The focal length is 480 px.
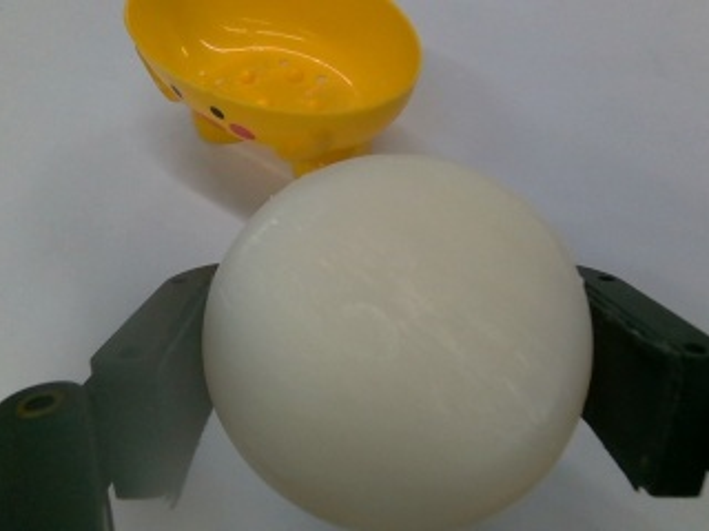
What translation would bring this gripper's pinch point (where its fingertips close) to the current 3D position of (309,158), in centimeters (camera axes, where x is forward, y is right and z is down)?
(6.6, -2.3, -4.6)

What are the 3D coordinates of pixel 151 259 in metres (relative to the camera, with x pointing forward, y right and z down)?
(0.197, -0.084, -0.002)

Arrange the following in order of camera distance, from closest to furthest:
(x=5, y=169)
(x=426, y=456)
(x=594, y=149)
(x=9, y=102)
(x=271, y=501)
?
(x=426, y=456) → (x=271, y=501) → (x=594, y=149) → (x=5, y=169) → (x=9, y=102)

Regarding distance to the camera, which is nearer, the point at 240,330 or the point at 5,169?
the point at 240,330

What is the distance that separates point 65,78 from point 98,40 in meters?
0.031

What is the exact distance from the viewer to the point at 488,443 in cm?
6.7

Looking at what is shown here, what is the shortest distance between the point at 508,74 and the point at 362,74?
0.255ft

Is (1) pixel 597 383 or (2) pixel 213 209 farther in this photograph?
(2) pixel 213 209

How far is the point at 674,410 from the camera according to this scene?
69mm

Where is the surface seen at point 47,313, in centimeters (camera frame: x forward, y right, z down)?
(19.0, -12.3, 1.9)

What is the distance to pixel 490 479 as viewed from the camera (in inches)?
2.62

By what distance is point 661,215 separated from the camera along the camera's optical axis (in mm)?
184

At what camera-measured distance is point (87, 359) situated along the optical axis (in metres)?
0.179

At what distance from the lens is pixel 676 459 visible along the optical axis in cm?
7.0

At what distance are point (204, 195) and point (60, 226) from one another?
6.6 cm

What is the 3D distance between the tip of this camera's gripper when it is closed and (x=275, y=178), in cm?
11.6

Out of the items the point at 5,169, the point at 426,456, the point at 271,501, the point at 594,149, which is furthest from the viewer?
the point at 5,169

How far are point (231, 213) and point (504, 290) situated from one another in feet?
0.504

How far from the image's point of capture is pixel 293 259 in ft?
0.243

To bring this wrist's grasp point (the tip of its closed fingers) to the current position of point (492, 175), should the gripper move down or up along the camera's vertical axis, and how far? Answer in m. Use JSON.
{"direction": "up", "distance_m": 0.044}

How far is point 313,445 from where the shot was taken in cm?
6.8

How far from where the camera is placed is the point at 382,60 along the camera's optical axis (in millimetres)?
183

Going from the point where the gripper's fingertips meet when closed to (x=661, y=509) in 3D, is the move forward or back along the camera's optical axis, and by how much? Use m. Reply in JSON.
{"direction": "forward", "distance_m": 0.027}

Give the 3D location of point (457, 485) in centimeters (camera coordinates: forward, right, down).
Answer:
(6.6, 1.4, 3.0)

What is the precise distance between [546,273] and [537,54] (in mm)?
192

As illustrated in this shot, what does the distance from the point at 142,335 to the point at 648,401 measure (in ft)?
0.252
